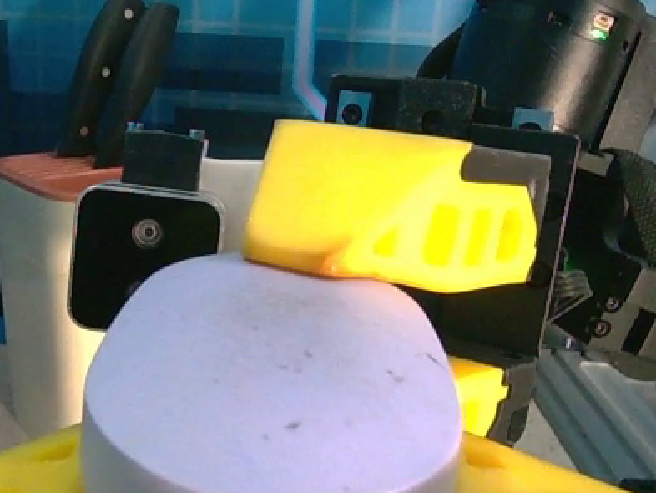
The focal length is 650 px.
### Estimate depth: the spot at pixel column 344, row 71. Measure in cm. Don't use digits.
sixty centimetres

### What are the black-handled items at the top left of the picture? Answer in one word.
knives

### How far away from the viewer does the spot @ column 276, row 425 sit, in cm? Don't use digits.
six centimetres

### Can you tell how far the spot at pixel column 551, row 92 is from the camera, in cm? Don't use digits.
twenty-two centimetres

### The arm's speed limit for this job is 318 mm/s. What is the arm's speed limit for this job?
318 mm/s

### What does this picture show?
A smooth pale lilac object with a few dark marks sits in front of yellow and black robot parts, with a knife block behind on the left.

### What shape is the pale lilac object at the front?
a rounded square

